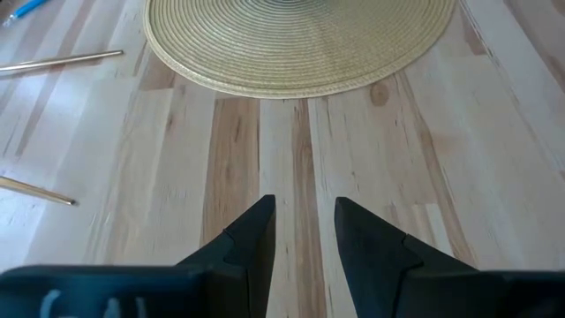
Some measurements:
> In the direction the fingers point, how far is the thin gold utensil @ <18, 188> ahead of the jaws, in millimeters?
Approx. 126 millimeters.
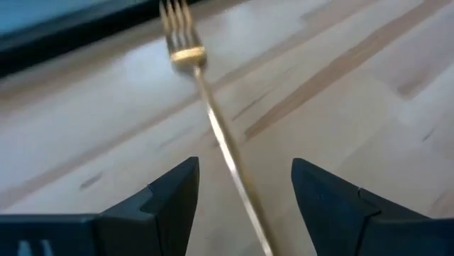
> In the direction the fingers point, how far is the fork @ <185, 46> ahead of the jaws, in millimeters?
Approx. 86 millimeters.
